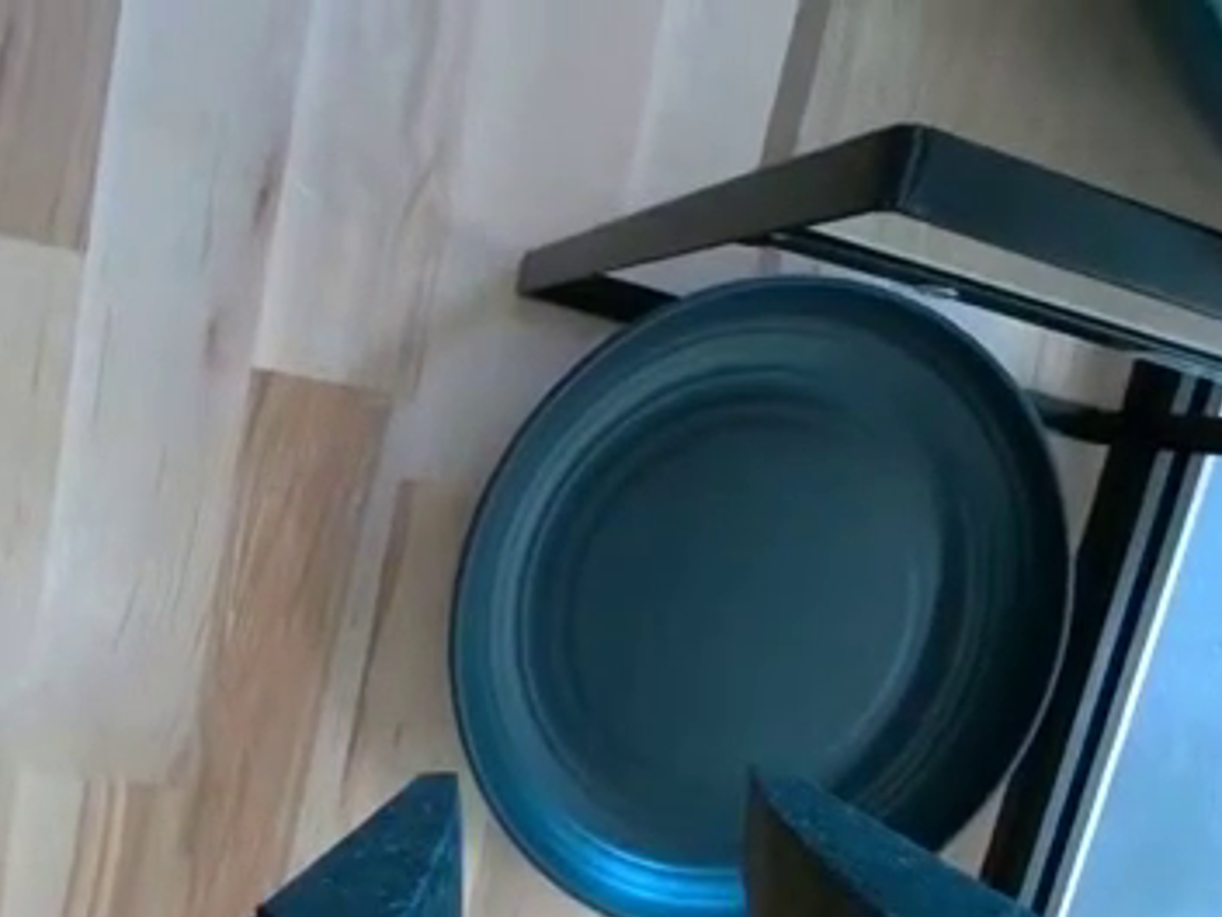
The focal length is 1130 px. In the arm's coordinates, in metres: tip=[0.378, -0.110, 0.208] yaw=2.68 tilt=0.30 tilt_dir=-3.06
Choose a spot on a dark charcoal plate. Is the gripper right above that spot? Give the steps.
Dark charcoal plate: at (755, 595)
Going straight down, the gripper lands at: (347, 540)
Offset right in the image ≈ 0.124 m
Offset up in the image ≈ -0.021 m
Image right, in the arm's axes = (cos(yaw), sin(yaw)) = (cos(2.68), sin(2.68)) = (-0.895, 0.445)
Image up, in the arm's axes = (-sin(yaw), cos(yaw)) = (-0.445, -0.895)
Move = offset right * image right + offset up * image up = 0.124 * (-0.895, 0.445) + (-0.021) * (-0.445, -0.895) = (-0.102, 0.074) m
Goal = tip + move = (0.378, -0.110) + (-0.102, 0.074) = (0.276, -0.036) m
Distance to move = sqrt((-0.102)^2 + 0.074^2) = 0.126 m
Lined up (within 0.02 m)? 0.126 >= 0.02, so no
